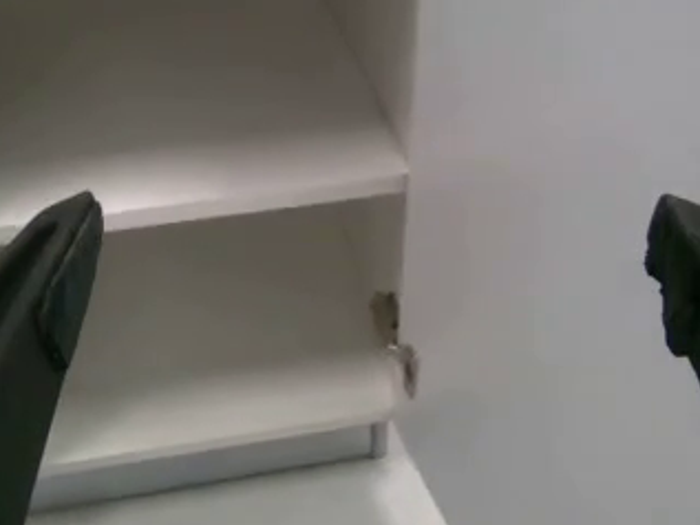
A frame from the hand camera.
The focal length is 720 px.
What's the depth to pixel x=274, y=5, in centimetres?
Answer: It's roughly 77.8 cm from the lens.
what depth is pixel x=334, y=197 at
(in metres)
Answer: Its depth is about 0.552 m.
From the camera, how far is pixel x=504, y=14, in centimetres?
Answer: Approximately 37.4 cm.
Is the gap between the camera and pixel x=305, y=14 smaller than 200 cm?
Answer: yes
